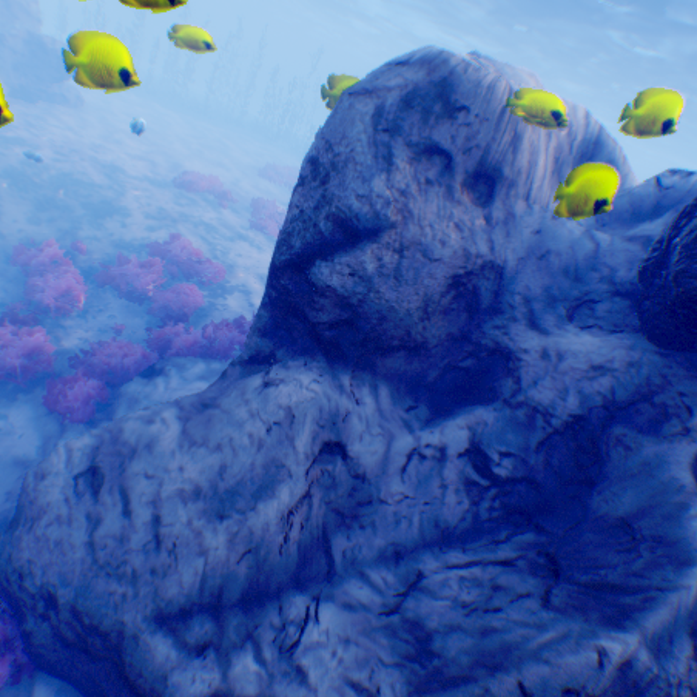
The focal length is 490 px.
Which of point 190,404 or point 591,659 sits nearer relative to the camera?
point 591,659

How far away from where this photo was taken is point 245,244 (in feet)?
54.1

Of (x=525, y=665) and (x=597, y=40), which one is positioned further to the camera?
(x=597, y=40)

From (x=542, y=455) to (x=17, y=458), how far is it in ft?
25.8

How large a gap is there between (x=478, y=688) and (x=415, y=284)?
3.59 m

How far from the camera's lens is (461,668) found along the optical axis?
170 inches

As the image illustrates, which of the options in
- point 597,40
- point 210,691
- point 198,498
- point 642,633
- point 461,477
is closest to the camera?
point 642,633

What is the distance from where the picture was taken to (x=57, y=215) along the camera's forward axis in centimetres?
1354

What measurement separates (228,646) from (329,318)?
3341 mm

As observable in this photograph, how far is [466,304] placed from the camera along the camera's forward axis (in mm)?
6047

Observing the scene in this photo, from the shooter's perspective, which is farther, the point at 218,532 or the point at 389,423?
the point at 389,423

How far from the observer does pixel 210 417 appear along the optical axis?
5.77 meters

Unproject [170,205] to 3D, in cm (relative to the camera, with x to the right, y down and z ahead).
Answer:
(-644, -516, 1676)

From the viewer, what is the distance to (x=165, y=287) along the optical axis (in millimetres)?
12625

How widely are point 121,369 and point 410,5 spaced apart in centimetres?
3383

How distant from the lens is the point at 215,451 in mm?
5487

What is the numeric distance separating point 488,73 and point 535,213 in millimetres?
1874

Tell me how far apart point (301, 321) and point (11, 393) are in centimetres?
653

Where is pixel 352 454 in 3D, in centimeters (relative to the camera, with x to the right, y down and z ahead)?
(1, 113, 563)

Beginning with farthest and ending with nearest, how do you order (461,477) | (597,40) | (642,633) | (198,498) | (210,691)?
1. (597,40)
2. (461,477)
3. (198,498)
4. (210,691)
5. (642,633)

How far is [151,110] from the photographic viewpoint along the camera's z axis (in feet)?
105

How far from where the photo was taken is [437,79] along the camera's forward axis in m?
5.02

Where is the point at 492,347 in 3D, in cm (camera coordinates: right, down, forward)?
(167, -5, 607)
